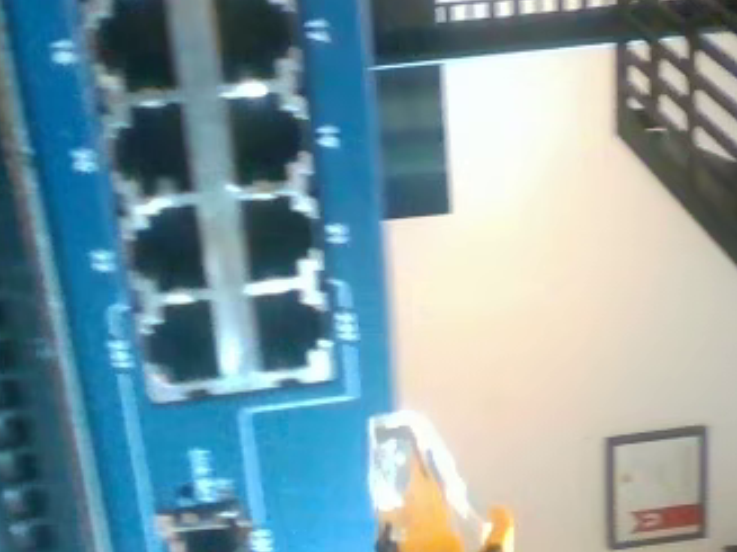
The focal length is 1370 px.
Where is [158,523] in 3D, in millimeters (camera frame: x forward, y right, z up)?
(200, -30, -36)

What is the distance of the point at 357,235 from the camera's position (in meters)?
0.186

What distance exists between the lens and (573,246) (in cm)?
408.0

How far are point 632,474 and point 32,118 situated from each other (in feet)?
14.756

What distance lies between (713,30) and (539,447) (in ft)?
13.041

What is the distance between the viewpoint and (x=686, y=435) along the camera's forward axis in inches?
175.35

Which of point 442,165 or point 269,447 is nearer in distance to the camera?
point 269,447

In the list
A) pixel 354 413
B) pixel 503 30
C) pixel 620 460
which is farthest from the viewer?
pixel 620 460

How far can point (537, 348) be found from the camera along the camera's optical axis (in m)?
4.225

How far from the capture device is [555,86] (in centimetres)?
386.4

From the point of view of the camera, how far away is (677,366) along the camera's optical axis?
168.90 inches

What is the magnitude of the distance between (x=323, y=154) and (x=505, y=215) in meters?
3.864

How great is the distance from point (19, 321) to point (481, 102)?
3740mm

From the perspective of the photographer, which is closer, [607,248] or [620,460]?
[607,248]

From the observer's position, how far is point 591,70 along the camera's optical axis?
386.2 centimetres

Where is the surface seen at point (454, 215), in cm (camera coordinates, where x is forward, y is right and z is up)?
(400.1, 25.0, 17.8)

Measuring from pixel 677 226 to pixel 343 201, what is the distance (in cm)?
399.9

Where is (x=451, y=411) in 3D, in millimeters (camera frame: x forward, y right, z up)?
(4320, 263, -428)

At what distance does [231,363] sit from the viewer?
0.631 ft

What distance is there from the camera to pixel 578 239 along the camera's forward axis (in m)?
4.070

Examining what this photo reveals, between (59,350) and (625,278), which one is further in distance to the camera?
(625,278)

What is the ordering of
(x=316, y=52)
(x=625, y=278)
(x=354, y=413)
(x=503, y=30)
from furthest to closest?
(x=625, y=278)
(x=503, y=30)
(x=354, y=413)
(x=316, y=52)

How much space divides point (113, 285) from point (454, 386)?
13.517 ft
